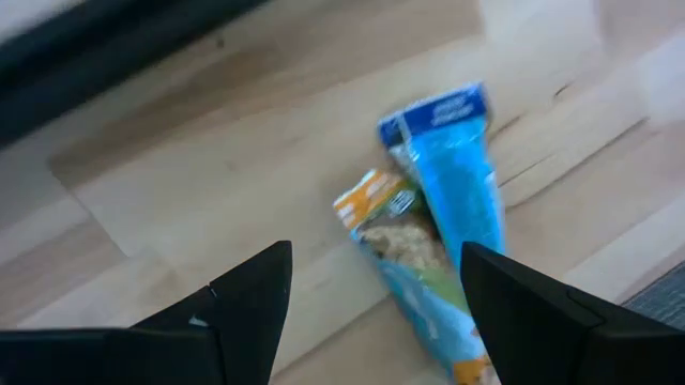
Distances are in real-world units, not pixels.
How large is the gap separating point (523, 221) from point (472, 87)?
81mm

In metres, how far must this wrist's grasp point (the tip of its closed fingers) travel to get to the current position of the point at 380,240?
0.02

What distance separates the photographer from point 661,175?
18.7 centimetres

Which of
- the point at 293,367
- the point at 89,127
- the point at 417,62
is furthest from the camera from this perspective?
the point at 293,367

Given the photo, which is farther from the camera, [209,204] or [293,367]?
[293,367]

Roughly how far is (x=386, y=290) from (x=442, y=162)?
0.222ft

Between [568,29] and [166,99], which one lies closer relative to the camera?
[166,99]

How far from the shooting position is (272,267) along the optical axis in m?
0.09

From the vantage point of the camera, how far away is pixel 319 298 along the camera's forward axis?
0.509 ft

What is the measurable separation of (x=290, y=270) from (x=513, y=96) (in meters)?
0.12

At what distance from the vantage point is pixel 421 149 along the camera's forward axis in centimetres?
13.3

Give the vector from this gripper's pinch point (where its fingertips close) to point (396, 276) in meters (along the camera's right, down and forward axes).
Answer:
(0.010, 0.013, 0.027)

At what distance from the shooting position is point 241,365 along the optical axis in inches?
2.69

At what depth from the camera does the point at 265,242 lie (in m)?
0.14

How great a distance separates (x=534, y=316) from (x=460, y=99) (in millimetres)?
84

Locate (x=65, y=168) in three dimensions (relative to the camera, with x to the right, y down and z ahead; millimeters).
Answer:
(-97, -9, 119)

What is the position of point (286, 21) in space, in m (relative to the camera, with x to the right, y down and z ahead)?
(-0.021, -0.063, 0.124)

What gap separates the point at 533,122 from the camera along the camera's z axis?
0.16m

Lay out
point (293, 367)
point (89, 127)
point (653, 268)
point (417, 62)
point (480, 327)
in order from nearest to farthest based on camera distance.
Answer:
point (480, 327), point (89, 127), point (417, 62), point (293, 367), point (653, 268)

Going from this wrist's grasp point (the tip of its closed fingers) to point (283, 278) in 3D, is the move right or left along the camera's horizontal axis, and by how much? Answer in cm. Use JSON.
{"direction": "left", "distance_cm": 2.7}

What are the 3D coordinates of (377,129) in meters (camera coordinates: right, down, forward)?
(0.013, -0.027, 0.142)

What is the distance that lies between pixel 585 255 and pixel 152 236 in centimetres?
21.4

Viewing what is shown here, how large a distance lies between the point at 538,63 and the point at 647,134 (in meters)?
0.08

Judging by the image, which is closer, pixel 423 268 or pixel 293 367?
pixel 423 268

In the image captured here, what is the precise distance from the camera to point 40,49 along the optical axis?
0.10 meters

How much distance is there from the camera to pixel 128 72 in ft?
0.37

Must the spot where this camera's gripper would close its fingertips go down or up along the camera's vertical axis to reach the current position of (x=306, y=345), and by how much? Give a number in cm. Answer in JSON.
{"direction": "down", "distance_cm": 5.0}
